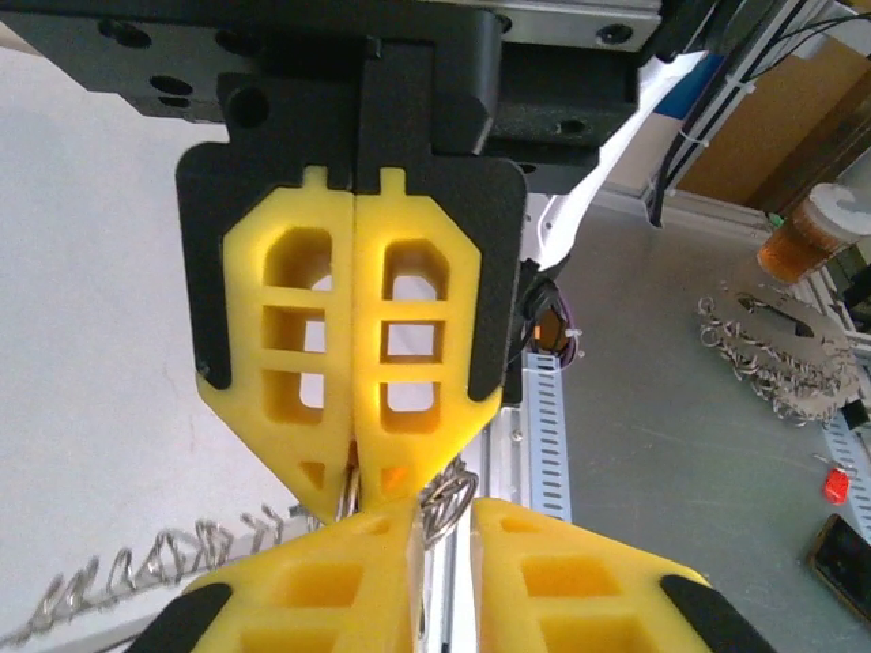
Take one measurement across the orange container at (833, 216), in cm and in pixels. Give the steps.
Physical span ≈ 8.0 cm
Edge pixels: (799, 207), (831, 256)
Span in the image = √((831 − 799)² + (256 − 207)²) = 59 px
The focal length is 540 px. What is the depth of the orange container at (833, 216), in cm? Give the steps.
Distance from the camera = focal length × physical span / span in the image = 540 × 8.0 / 59 = 73.2 cm
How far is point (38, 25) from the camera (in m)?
0.077
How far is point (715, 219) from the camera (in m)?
0.827
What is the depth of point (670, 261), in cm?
74.4
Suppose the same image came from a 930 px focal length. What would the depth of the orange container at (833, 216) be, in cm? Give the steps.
Distance from the camera = focal length × physical span / span in the image = 930 × 8.0 / 59 = 126.1 cm
